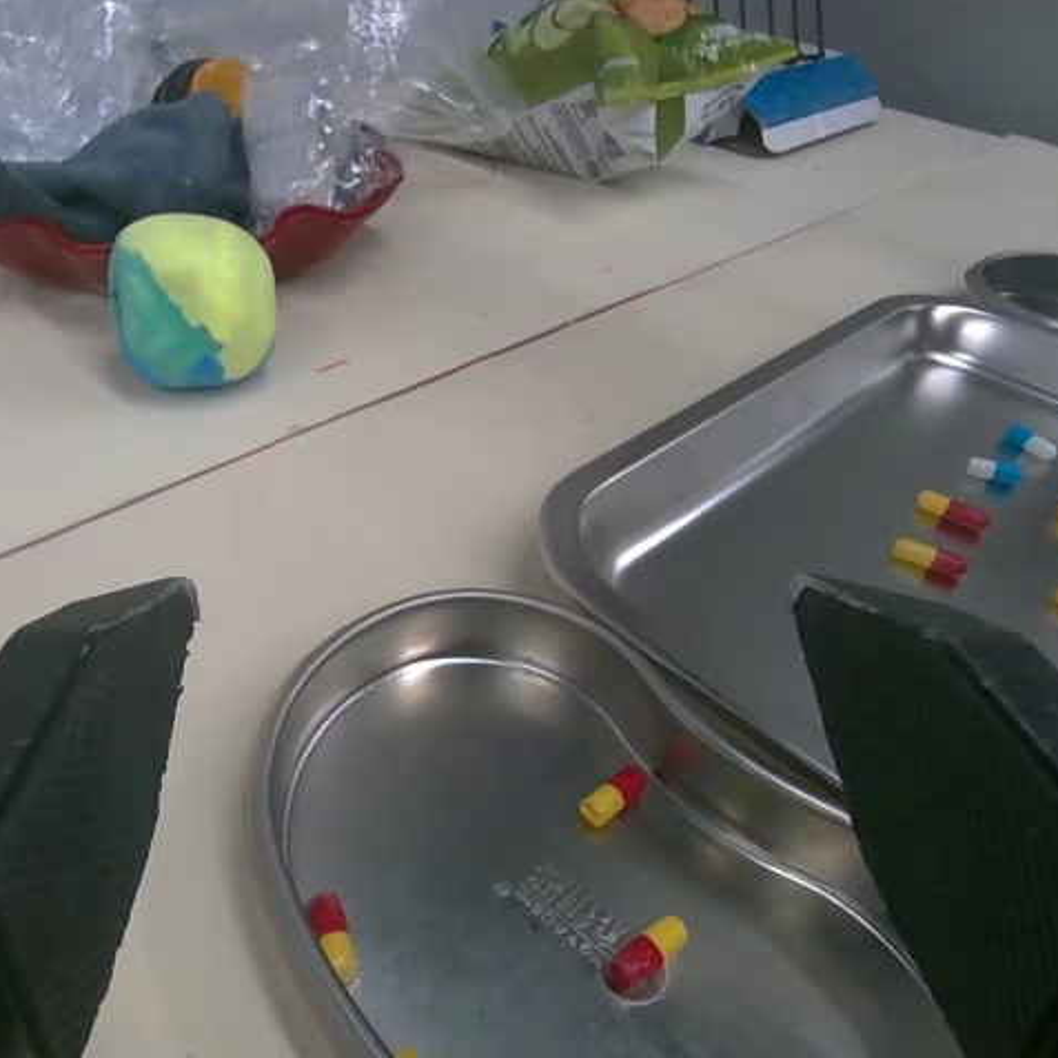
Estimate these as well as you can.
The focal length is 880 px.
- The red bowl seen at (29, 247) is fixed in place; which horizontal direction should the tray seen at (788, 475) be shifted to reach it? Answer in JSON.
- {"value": "left"}
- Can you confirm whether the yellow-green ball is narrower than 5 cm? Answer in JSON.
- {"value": false}
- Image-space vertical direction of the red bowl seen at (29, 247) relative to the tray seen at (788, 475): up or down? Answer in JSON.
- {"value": "up"}
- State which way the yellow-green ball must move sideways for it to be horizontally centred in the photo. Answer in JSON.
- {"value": "right"}
